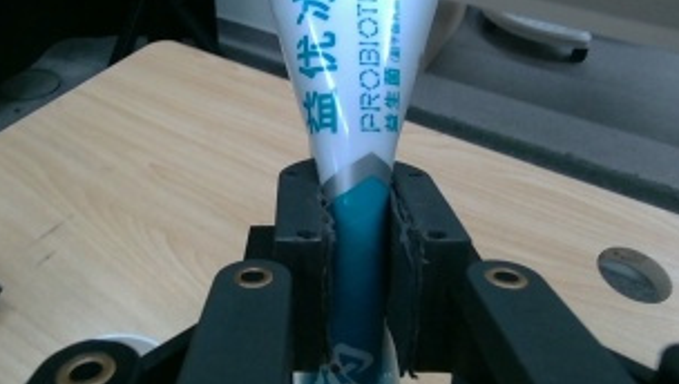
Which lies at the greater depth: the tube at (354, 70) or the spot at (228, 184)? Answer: spot at (228, 184)
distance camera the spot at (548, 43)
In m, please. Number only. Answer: 1.740
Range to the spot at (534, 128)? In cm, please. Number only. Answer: 147.9
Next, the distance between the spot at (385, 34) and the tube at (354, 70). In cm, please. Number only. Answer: 0.8
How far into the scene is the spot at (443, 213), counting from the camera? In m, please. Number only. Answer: 0.084
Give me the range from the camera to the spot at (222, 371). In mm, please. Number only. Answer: 53
